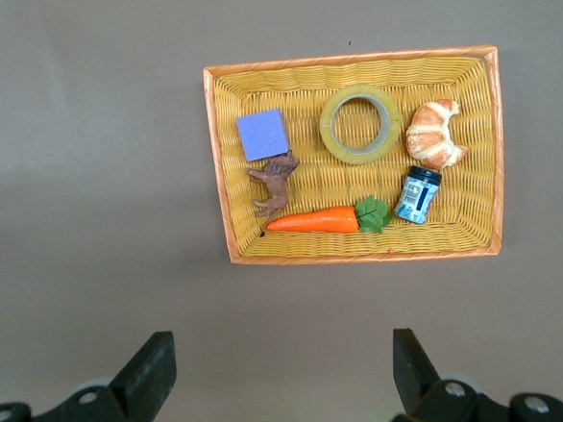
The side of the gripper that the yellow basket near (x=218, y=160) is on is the left.
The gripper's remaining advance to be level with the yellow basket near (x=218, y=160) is 14.4 inches.
